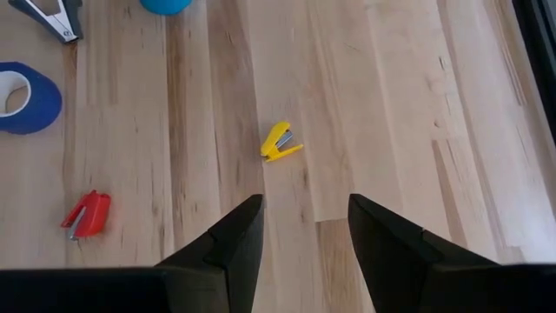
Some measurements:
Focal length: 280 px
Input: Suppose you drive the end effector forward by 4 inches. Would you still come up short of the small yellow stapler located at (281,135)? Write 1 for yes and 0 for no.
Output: 1
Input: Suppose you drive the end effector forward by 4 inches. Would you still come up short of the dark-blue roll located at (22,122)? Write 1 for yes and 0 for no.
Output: 1
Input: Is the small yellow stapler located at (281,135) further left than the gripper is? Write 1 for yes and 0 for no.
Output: 1
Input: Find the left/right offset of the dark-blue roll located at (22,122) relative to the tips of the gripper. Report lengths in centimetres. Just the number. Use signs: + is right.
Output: -24.4
